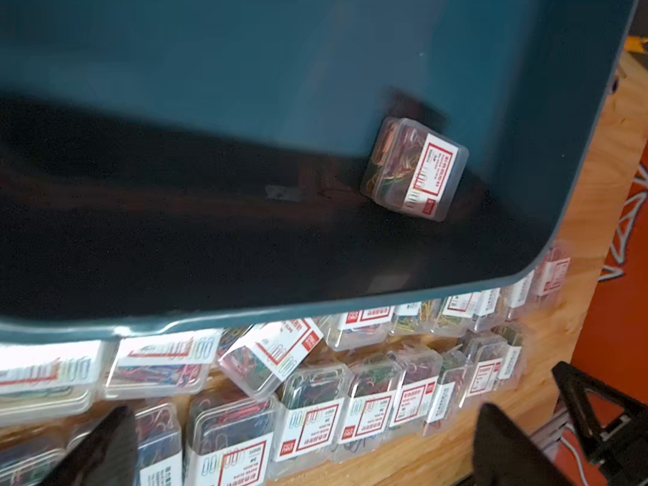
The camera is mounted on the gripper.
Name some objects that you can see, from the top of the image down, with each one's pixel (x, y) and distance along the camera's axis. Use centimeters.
clear plastic box: [412, 169], 24.6 cm
clear plastic box: [551, 274], 41.8 cm
clear plastic box: [489, 311], 36.4 cm
clear plastic box: [454, 317], 33.3 cm
clear plastic box: [412, 318], 29.8 cm
clear plastic box: [356, 329], 26.6 cm
clear plastic box: [486, 354], 39.2 cm
clear plastic box: [257, 358], 22.3 cm
clear plastic box: [177, 364], 19.6 cm
clear plastic box: [421, 366], 33.0 cm
clear plastic box: [509, 376], 44.5 cm
clear plastic box: [453, 379], 36.1 cm
clear plastic box: [376, 380], 30.0 cm
clear plastic box: [312, 400], 26.1 cm

